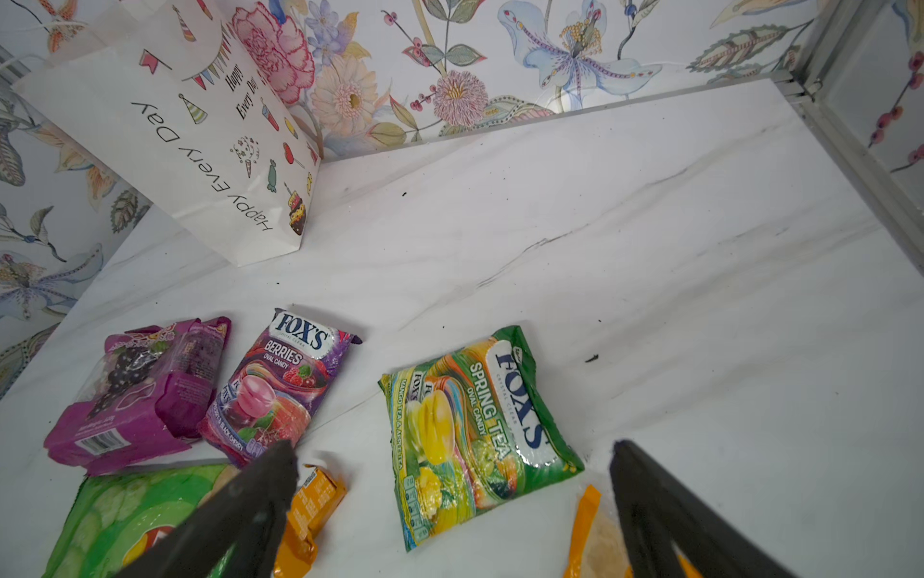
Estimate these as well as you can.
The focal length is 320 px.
1. So in this frame, is the gripper off to the left or the right of the purple grape pack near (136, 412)?
right
2. Do the jaws appear to the right of the green chips bag near (479, 448)? Write 1 for yes and 0 for no.
0
3. Answer down or up: on screen, which way is the purple grape pack from the white paper bag near (155, 89)?
down
4. would the gripper's fingertips end up beyond the purple grape pack after going 0.22 m forward? Write 1 for yes and 0 for no.
1
5. Pretend the robot grabs the white paper bag near (155, 89) and brings it to the green chips bag near (479, 448). Does the gripper carry it left or right in the frame?
right
6. Considering only the image's vertical axis, to reach the white paper bag near (155, 89), which way does the green chips bag near (479, 448) need to move?
up
